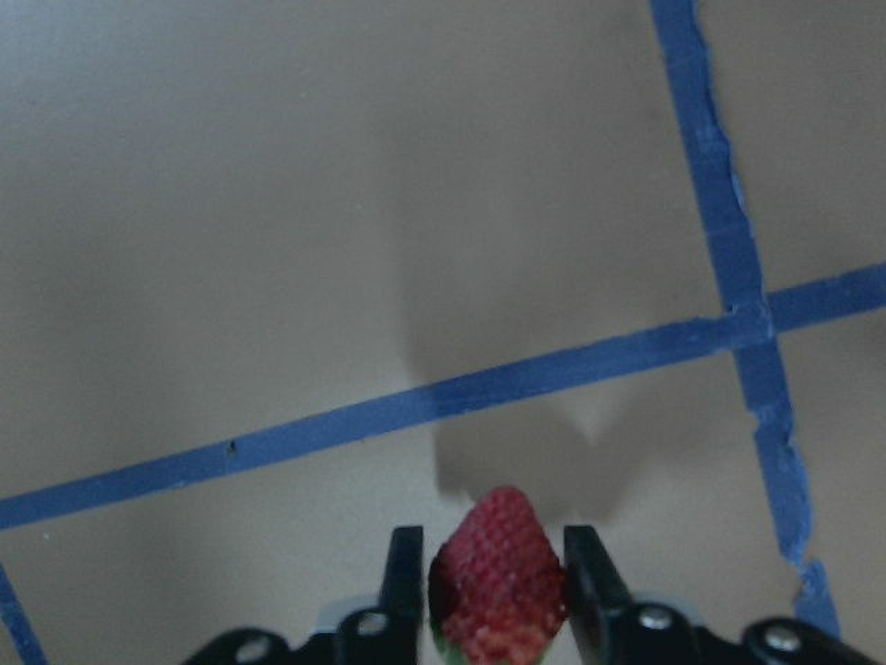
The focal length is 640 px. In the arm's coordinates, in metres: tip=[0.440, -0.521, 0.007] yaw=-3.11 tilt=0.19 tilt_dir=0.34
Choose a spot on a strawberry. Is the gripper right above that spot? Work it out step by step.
Strawberry: at (496, 575)
Spot straight below the gripper: (493, 566)
Error right in the image ≈ 0.003 m
Error up in the image ≈ 0.012 m
Image right, in the arm's axes = (cos(yaw), sin(yaw)) = (cos(-3.11), sin(-3.11)) = (-1.000, -0.032)
Image up, in the arm's axes = (-sin(yaw), cos(yaw)) = (0.032, -1.000)
Move = error right × image right + error up × image up = 0.003 × (-1.000, -0.032) + 0.012 × (0.032, -1.000) = (-0.003, -0.012) m
Target = tip + move = (0.440, -0.521) + (-0.003, -0.012) = (0.437, -0.533) m
Distance to move = √((-0.003)² + (-0.012)²) = 0.012 m
Lined up (within 0.02 m)? 0.012 < 0.02, so yes
